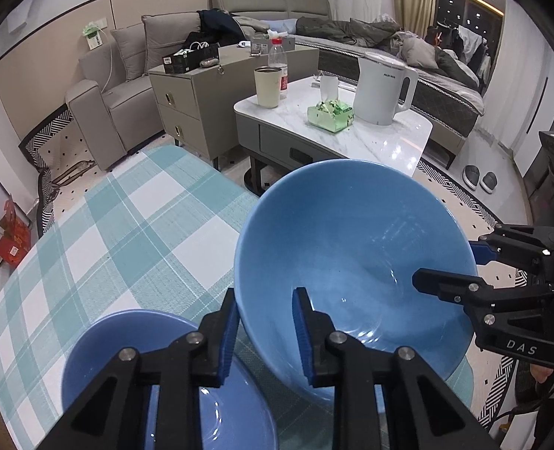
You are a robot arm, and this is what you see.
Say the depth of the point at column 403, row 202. about 167 millimetres
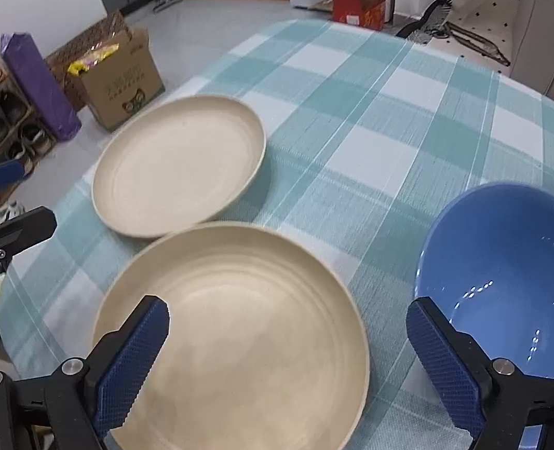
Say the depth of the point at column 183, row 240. about 240 millimetres
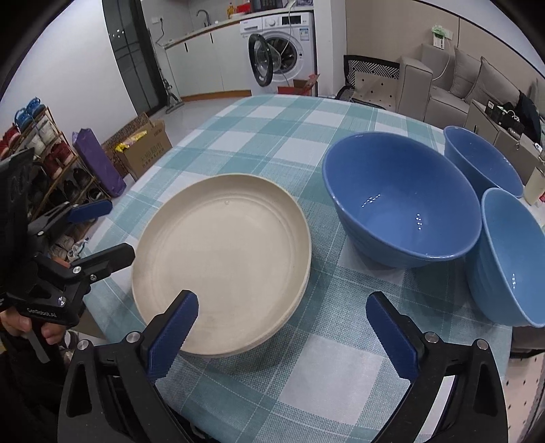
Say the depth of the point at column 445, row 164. about 177 millimetres
